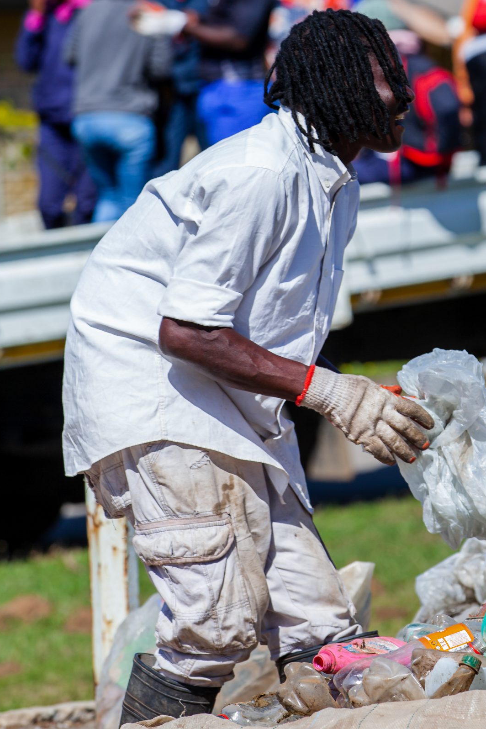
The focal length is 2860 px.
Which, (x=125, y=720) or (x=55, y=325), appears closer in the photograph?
(x=125, y=720)

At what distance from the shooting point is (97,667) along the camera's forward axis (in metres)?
8.19

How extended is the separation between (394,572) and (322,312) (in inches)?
256

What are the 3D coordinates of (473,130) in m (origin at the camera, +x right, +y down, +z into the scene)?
(1.27, -1.29, 15.74)

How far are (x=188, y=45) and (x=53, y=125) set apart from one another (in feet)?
5.69

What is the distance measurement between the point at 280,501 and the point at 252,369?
65cm

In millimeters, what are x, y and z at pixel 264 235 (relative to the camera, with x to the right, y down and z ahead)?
(42, -255, 5659)

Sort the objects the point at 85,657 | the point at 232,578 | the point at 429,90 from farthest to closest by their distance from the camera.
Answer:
the point at 429,90, the point at 85,657, the point at 232,578

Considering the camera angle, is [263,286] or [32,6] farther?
[32,6]

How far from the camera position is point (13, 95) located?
36490 millimetres

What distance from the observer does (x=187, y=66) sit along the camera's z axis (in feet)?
45.1

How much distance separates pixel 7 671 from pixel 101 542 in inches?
114

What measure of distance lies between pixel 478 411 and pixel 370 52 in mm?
826

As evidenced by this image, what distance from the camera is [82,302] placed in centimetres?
613

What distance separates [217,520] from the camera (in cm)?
585

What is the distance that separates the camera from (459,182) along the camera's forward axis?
14.6 m

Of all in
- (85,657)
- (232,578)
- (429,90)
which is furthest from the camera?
(429,90)

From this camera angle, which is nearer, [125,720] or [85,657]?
[125,720]

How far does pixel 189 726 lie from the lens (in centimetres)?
562

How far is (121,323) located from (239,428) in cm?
33

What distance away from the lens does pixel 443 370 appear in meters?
6.18

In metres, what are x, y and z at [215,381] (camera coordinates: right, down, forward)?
(-0.06, 0.04, 5.95)

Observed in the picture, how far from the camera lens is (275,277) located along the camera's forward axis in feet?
19.2
